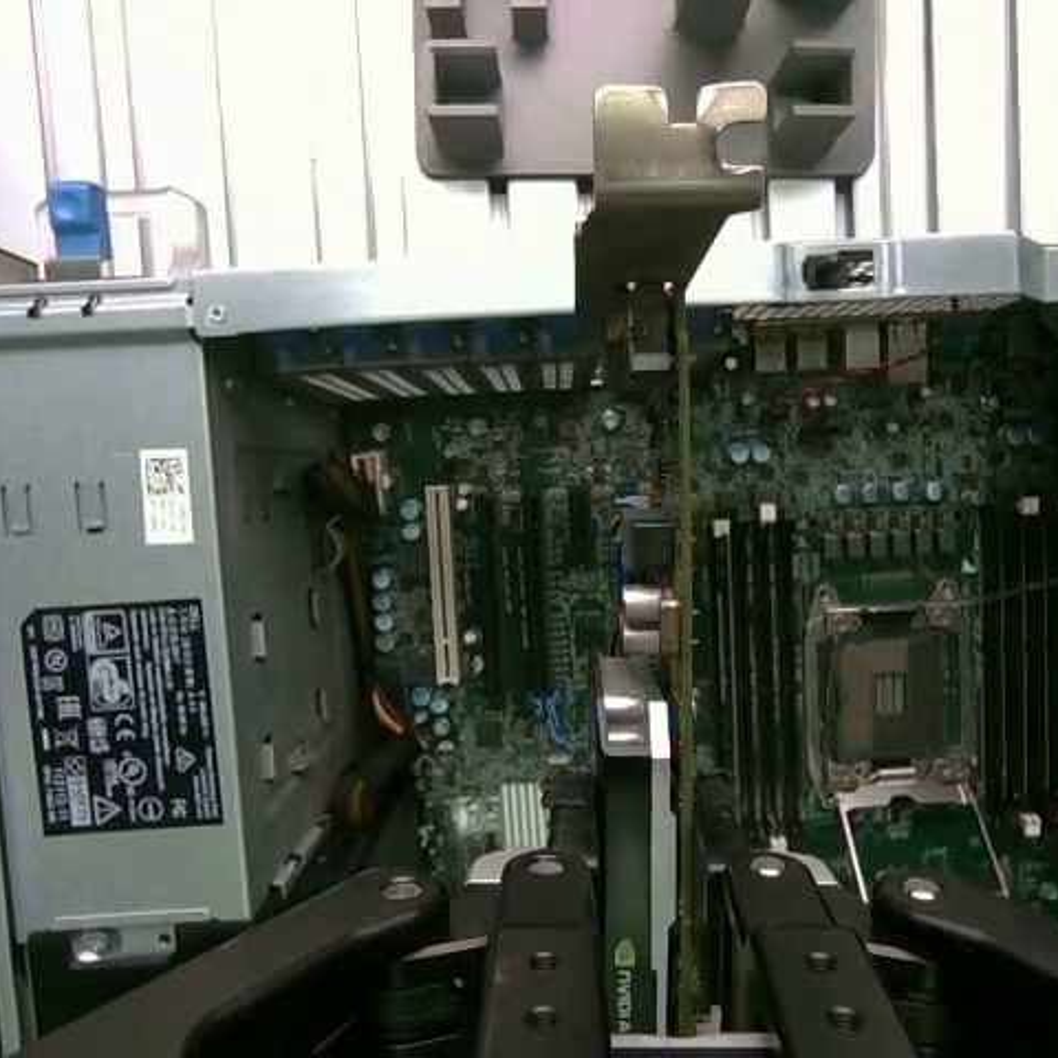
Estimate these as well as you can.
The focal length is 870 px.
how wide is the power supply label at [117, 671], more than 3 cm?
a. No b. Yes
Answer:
b
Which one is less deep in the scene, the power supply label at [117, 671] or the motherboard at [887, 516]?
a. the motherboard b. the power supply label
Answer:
b
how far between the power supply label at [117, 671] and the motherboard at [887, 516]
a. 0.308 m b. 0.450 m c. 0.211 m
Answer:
a
